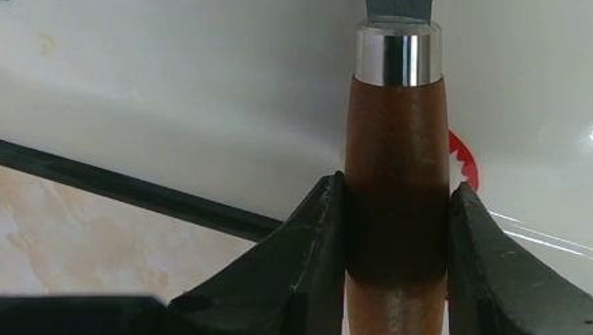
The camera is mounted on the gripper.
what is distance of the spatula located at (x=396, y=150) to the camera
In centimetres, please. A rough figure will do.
It's roughly 12 centimetres from the lens.
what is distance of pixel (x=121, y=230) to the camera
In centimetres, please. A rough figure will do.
It's roughly 21 centimetres from the lens.
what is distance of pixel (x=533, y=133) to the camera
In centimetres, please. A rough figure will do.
It's roughly 14 centimetres from the lens.
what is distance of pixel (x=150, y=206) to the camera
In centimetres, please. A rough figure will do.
It's roughly 17 centimetres from the lens.
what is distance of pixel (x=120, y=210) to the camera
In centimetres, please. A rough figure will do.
It's roughly 20 centimetres from the lens.
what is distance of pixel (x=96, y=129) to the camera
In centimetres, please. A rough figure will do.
It's roughly 18 centimetres from the lens.
